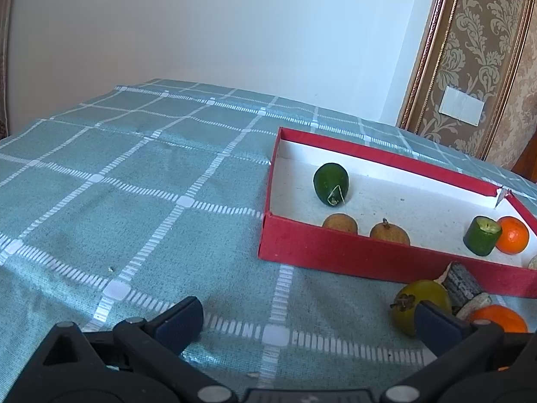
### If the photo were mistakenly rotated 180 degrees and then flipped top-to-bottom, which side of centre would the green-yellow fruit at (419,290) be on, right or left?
left

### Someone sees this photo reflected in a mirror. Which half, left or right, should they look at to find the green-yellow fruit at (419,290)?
left

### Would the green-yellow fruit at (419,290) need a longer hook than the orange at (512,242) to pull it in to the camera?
no

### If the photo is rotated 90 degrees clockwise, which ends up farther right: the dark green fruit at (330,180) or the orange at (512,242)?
the dark green fruit

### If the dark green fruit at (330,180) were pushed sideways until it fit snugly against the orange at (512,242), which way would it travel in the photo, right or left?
right

